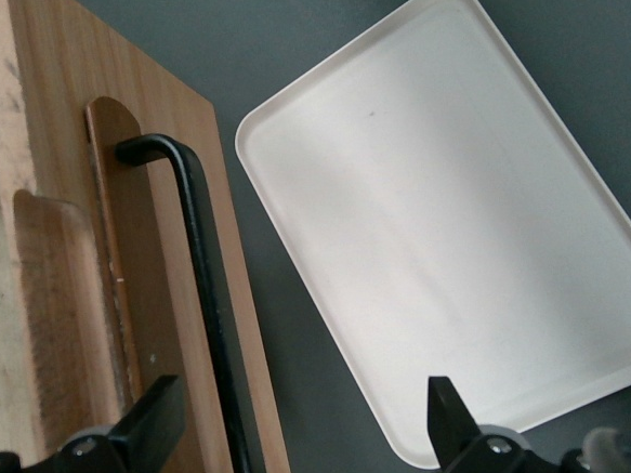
Along the viewing direction, how far away is the spot at <583, 423> in metres? Return JSON. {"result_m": 0.340}
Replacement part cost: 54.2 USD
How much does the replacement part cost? 54.2 USD
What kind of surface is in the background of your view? A plain dark grey surface
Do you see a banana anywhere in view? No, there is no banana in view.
Tell me: the spot at <577, 375> or the spot at <290, 386>, which is nearer the camera? Return JSON. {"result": "spot at <577, 375>"}
Estimate the camera's range to the handle located at <208, 294>. Give it in metres. Return JSON. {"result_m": 0.144}
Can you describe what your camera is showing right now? A wooden piece with a black bar handle mounted on a brown plate is on the left, and an empty white tray with rounded corners is on the right. Both are against a plain dark grey surface. Parts of my black gripper show along the bottom edge.
